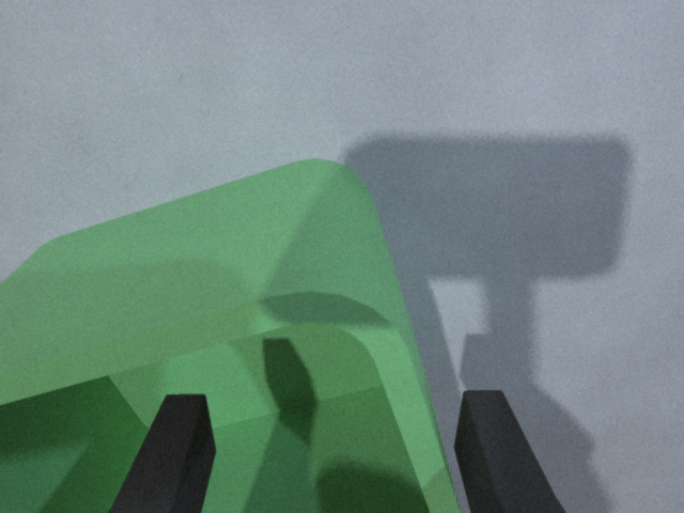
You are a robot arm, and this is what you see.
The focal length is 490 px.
### What depth would a depth sensor at the camera report for the bin at (260,389) (mm)?
Estimated at 196mm.

### What depth does the camera see pixel (253,165) at (mm)?
Roughly 155mm from the viewpoint.

### Measure the straight-line distance from the bin at (260,389) to pixel (83,389). Use mm.
Just about 63mm.

### Depth estimate for pixel (83,389), please. Use mm.
Roughly 175mm.

### pixel (680,500) vs pixel (219,472), which is further away
Pixel (680,500) is the more distant one.

### what's the real distance pixel (448,89) to pixel (253,165)
Use mm.
About 63mm, straight-line.

### How far does pixel (415,154) lie from the point of view of this shot (mm)?
Pixel (415,154) sits about 155mm away.

